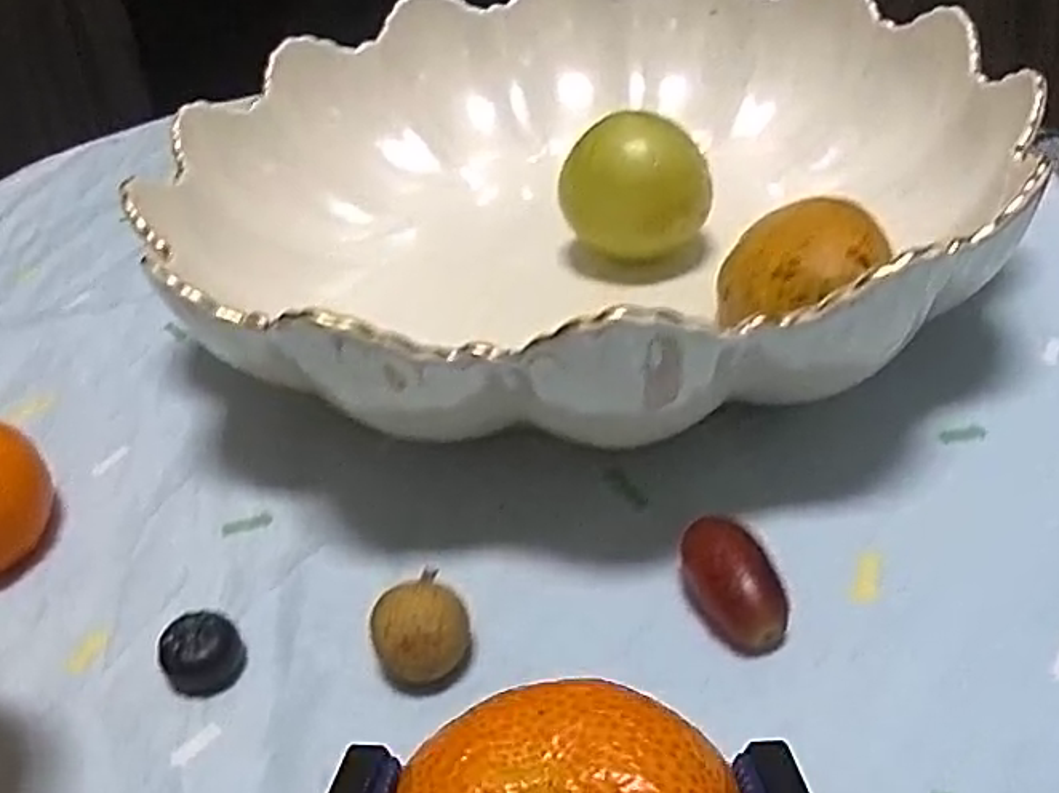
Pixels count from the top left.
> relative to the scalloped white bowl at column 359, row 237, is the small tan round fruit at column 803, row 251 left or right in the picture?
Right.
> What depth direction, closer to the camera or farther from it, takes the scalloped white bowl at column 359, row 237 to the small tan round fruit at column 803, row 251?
Closer.
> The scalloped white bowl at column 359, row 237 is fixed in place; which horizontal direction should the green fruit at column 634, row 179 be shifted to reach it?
Left.
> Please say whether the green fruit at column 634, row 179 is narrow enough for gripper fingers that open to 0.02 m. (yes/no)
No.
